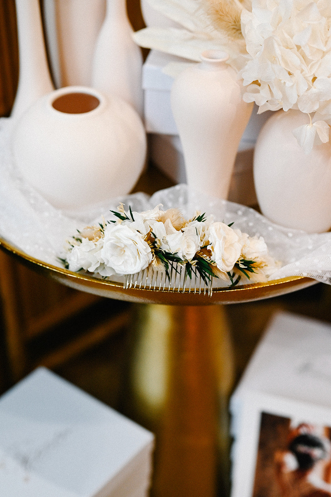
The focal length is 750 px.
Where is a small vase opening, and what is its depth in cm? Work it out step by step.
Pixel: (75, 103)
Edges: (52, 104), (99, 102)
Span in pixels = sqrt((99 - 52)**2 + (104 - 102)**2) = 47 px
Physical span ~ 4.9 cm
Depth = focal length * physical span / span in pixels = 750 * 4.9 / 47 = 78.2 cm
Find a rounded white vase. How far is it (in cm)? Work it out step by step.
Pixel: (209, 121)
Edges: (209, 50), (210, 194)
Span in pixels = sqrt((210 - 209)**2 + (194 - 50)**2) = 144 px
Physical span ~ 13.1 cm
Depth = focal length * physical span / span in pixels = 750 * 13.1 / 144 = 68.2 cm
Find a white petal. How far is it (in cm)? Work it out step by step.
Pixel: (305, 136)
Edges: (303, 124), (307, 154)
Span in pixels = sqrt((307 - 303)**2 + (154 - 124)**2) = 30 px
Physical span ~ 2.6 cm
Depth = focal length * physical span / span in pixels = 750 * 2.6 / 30 = 65.0 cm
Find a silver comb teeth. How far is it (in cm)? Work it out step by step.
Pixel: (170, 282)
Edges: (124, 278), (212, 283)
Span in pixels = sqrt((212 - 124)**2 + (283 - 278)**2) = 88 px
Physical span ~ 7.6 cm
Depth = focal length * physical span / span in pixels = 750 * 7.6 / 88 = 64.8 cm
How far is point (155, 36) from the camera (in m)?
0.764
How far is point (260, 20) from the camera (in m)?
0.629
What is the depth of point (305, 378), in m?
0.960
